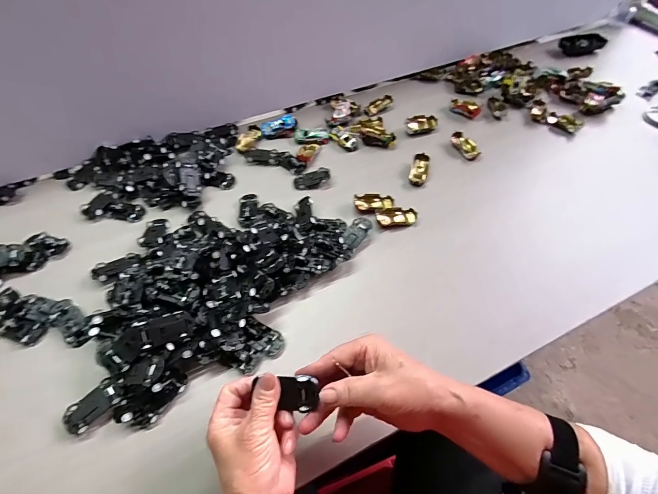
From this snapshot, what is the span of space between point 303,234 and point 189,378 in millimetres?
246

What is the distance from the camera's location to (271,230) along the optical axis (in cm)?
50.0

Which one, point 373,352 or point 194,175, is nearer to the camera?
point 373,352

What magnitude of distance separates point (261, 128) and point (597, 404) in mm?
1269

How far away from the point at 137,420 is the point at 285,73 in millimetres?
1243

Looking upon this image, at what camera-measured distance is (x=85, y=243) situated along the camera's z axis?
514 millimetres

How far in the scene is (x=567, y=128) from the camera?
64.6 cm

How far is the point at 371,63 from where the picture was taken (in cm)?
119.9

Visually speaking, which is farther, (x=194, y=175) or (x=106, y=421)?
(x=194, y=175)

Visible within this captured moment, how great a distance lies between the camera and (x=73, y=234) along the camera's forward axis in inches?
20.47

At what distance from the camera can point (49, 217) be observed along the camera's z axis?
1.778 ft

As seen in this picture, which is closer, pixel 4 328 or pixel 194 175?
pixel 4 328

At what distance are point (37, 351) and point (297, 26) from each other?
1.23 m

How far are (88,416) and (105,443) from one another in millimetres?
35

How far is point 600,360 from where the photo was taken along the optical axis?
3.788ft

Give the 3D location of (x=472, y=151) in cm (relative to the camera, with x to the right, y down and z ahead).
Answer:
(26.0, -17.4, 62.7)

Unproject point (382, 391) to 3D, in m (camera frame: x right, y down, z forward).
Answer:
(0.045, 0.121, 0.288)

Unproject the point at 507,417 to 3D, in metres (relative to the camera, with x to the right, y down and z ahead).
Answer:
(0.152, 0.145, 0.294)

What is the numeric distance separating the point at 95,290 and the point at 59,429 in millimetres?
168

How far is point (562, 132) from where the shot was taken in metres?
0.65

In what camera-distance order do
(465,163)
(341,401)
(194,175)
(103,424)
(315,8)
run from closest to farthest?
(341,401)
(103,424)
(194,175)
(465,163)
(315,8)

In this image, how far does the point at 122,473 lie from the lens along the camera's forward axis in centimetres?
35.0

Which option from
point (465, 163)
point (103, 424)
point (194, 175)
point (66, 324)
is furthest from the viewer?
point (465, 163)
